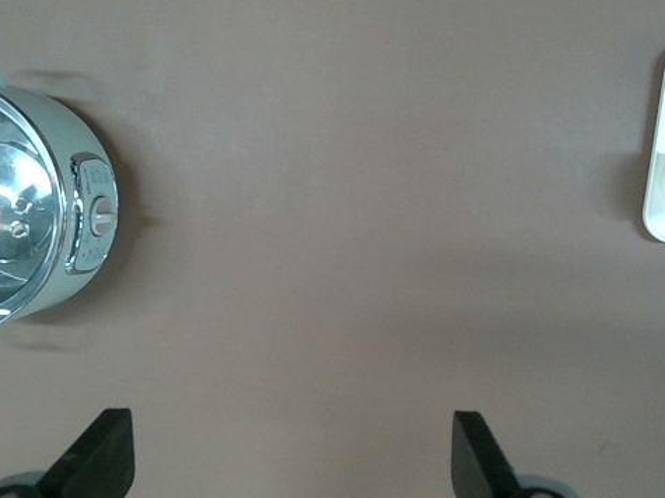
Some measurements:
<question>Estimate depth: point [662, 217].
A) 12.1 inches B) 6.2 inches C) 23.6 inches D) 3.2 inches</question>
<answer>C</answer>
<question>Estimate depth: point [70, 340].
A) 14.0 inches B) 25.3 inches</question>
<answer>B</answer>
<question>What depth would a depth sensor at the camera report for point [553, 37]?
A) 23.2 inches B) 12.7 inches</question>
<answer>A</answer>
